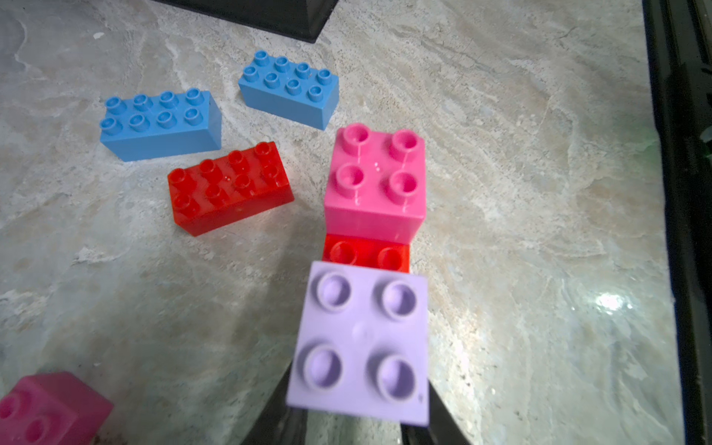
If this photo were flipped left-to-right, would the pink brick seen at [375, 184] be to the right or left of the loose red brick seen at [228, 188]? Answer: left
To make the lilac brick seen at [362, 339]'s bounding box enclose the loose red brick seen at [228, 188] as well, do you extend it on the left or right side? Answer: left
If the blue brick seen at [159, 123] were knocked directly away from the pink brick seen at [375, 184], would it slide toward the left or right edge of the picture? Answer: left
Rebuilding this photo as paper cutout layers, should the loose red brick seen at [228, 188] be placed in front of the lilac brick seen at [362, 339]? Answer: no
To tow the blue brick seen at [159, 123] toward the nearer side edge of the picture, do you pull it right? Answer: no
